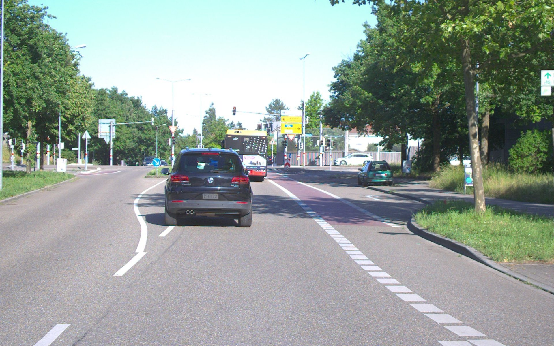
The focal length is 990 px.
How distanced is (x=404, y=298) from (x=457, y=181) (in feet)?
123

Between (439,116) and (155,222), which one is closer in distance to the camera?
(155,222)

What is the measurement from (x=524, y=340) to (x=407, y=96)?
44423mm

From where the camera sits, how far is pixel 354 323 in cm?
938

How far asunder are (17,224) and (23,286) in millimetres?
10552

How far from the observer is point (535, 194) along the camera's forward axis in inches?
1354

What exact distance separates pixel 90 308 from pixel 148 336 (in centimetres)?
169

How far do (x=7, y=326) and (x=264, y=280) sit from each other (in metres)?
4.19

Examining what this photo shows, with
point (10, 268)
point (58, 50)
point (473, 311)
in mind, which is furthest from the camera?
point (58, 50)

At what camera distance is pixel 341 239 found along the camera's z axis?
18.7m

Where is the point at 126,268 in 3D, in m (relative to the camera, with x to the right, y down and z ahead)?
(-2.00, 1.32, 13.30)

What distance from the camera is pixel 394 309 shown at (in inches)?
411

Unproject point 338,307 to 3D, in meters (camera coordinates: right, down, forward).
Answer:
(0.67, 1.46, 10.48)

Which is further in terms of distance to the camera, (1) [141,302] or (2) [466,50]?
(2) [466,50]

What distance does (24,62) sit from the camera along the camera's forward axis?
145 feet

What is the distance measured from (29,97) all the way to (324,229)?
85.1ft

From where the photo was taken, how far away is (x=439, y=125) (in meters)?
68.8

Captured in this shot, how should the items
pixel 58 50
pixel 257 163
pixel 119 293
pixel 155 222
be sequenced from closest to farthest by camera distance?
pixel 119 293
pixel 155 222
pixel 58 50
pixel 257 163

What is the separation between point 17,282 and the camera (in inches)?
471

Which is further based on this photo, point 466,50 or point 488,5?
point 466,50

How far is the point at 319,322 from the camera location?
9.39m

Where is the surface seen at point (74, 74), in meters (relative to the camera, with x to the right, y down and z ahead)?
(-11.75, -5.51, 57.81)

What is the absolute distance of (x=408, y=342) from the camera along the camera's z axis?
8.48 meters
